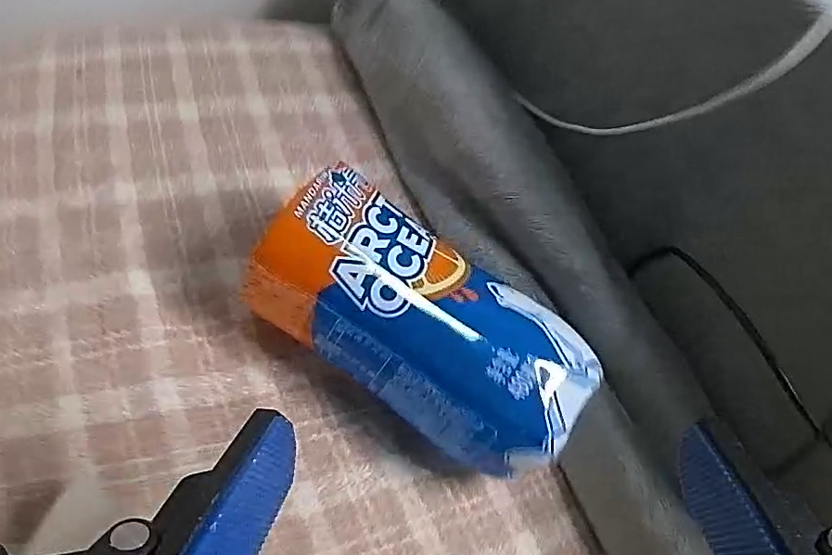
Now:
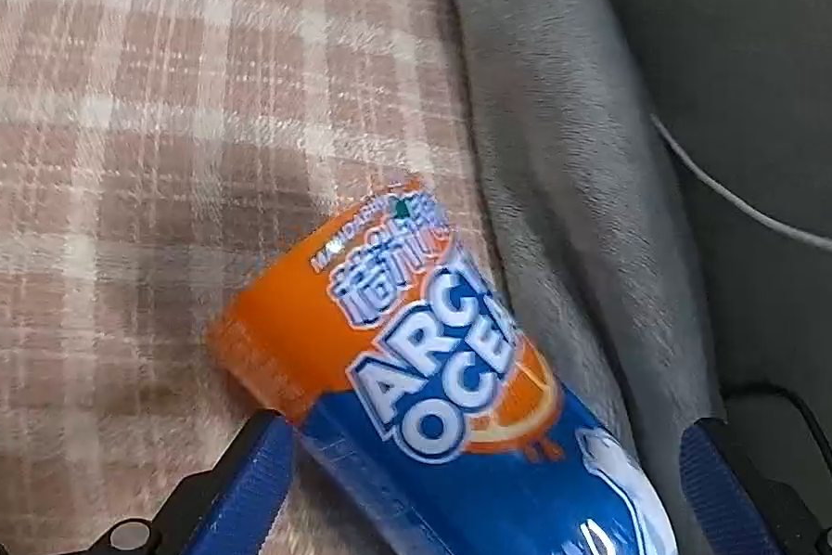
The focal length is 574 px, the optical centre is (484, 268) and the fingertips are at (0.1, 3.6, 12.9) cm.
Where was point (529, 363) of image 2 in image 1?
[443, 249]
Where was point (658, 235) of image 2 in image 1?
[529, 169]
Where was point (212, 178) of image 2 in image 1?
[217, 215]
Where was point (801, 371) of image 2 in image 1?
[676, 228]
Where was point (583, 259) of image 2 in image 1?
[486, 205]
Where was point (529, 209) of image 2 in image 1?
[439, 184]
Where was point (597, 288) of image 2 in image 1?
[500, 220]
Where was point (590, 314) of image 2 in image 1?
[501, 237]
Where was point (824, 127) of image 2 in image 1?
[627, 54]
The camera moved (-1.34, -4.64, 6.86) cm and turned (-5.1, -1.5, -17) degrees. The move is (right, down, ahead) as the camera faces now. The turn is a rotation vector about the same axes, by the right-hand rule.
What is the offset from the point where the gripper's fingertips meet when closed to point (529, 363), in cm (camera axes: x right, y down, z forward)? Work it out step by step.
Same point in image 1: (443, 249)
Lens distortion: small
With the camera's turn undone = (443, 249) rotated by (5.1, 1.5, 17) degrees = (473, 189)
Parallax in y = 189 - 363 = -174 px
Pixels from centre = 189 - 268 = -79 px
Depth = (focal length * move down - pixels from centre * move ahead) / parallax = (574 * (-4.64) - (-79) * 6.86) / (-174) = (-2663.36 - (-541.94)) / (-174) = -2121.42 / (-174) = 12.2 cm
Right of the camera = (x - centre x) * depth / focal length = (529 - 484) * 12.2 / 574 = 1.0 cm
Down from the camera = (y - centre y) * depth / focal length = (363 - 268) * 12.2 / 574 = 2.0 cm
Offset = (right, down, depth) - fingertips = (1.0, 2.0, 12.2) - (0.1, 3.6, 12.9) = (0.9, -1.6, -0.7) cm
Would closing now pinch that exact spot? maybe
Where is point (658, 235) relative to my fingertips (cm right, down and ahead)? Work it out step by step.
Same point in image 1: (529, 169)
Lens distortion: small
With the camera's turn undone = (529, 169) rotated by (5.1, 1.5, 17) degrees = (580, 136)
Parallax in y = 136 - 235 = -99 px
Pixels from centre = 136 - 268 = -132 px
Depth = (focal length * move down - pixels from centre * move ahead) / parallax = (574 * (-4.64) - (-132) * 6.86) / (-99) = (-2663.36 - (-905.52)) / (-99) = -1757.84 / (-99) = 17.8 cm
Right of the camera ≈ 5.6 cm
Down from the camera ≈ -1.1 cm
Offset = (right, down, depth) - fingertips = (5.6, -1.1, 17.8) - (0.1, 3.6, 12.9) = (5.5, -4.7, 4.9) cm
Would closing now pinch that exact spot? no
